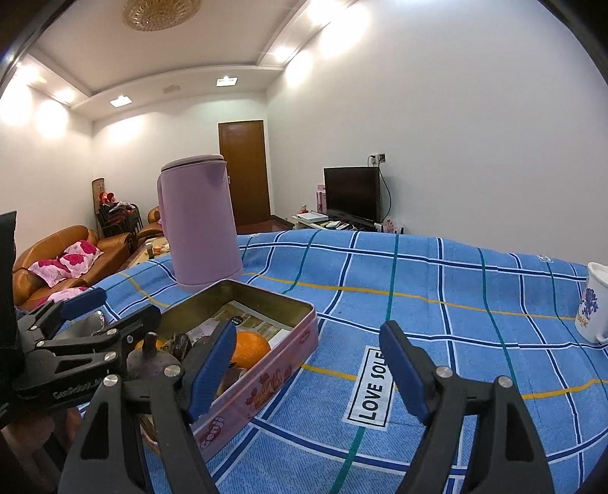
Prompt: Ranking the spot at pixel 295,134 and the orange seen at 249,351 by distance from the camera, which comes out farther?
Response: the spot at pixel 295,134

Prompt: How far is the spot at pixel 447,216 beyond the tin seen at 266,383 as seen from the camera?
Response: 1.1 m

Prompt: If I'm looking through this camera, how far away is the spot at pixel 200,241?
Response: 0.4 m

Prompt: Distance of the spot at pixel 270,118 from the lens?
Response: 3.7 m

